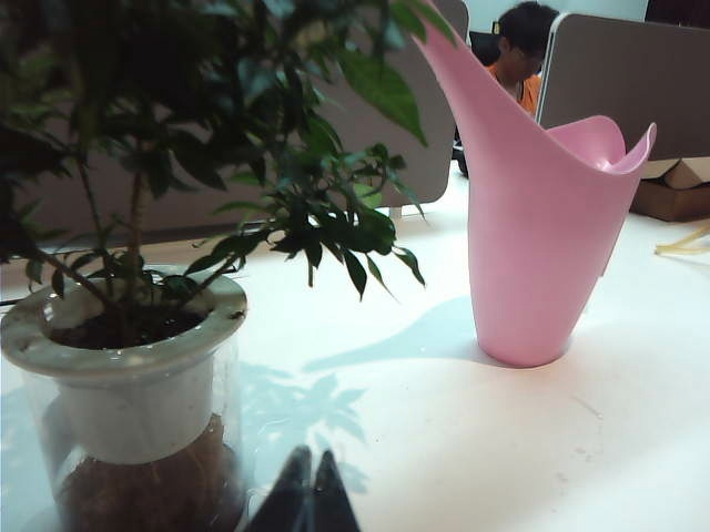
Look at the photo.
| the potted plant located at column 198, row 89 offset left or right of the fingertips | 40 millimetres to the left. |
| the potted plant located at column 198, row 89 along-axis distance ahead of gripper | 89 millimetres. |
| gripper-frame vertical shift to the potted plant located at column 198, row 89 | 53 millimetres up. |
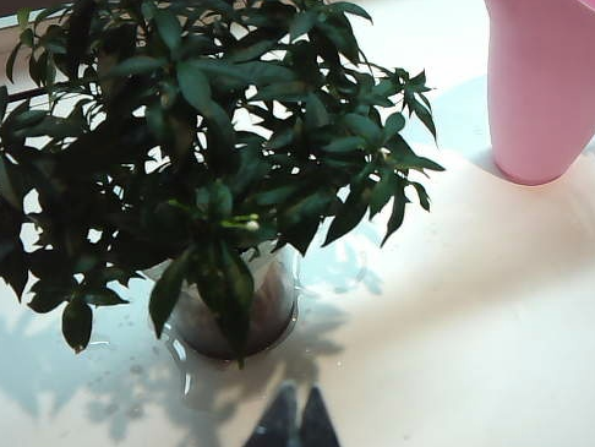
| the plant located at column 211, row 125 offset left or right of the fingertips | 43 millimetres to the left. |
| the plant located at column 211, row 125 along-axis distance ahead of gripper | 118 millimetres. |
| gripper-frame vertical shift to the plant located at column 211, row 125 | 2 millimetres up. |
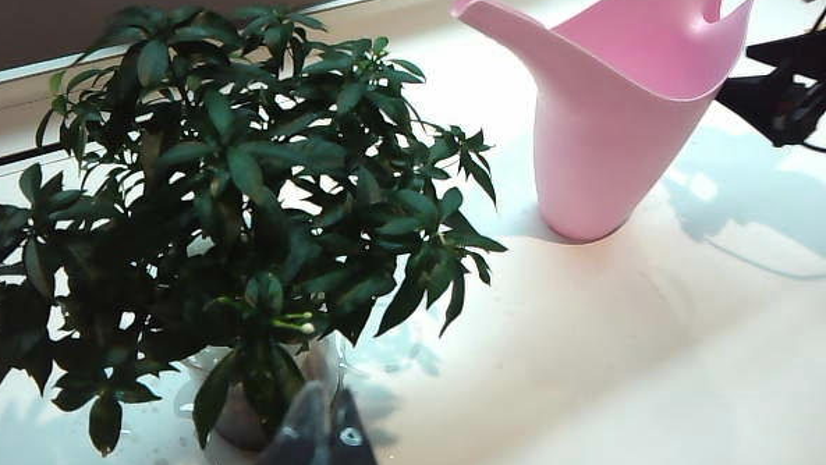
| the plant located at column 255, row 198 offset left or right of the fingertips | 37 millimetres to the left. |
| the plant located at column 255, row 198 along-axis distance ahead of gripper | 110 millimetres. |
